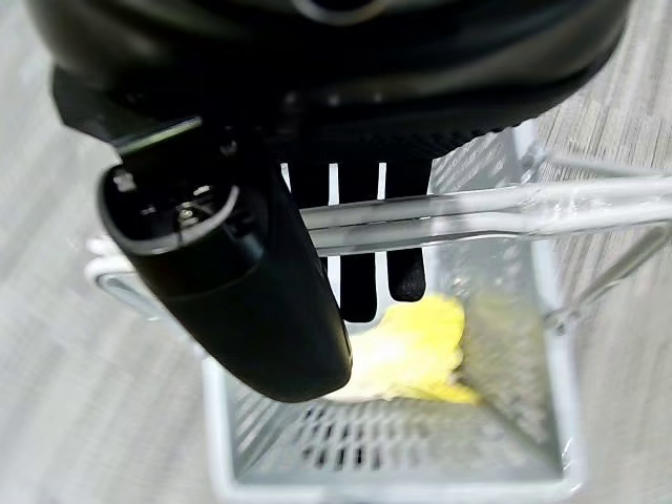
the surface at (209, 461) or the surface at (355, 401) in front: the surface at (355, 401)
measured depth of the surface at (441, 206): 105 millimetres
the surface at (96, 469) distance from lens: 574 millimetres
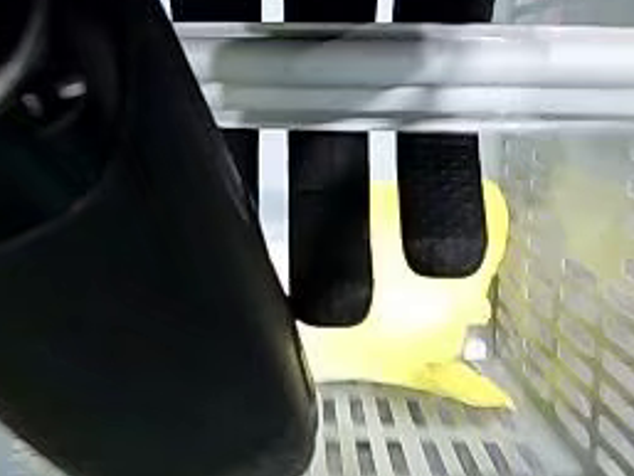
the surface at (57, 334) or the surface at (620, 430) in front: the surface at (57, 334)
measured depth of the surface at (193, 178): 71 millimetres
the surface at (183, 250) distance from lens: 73 millimetres
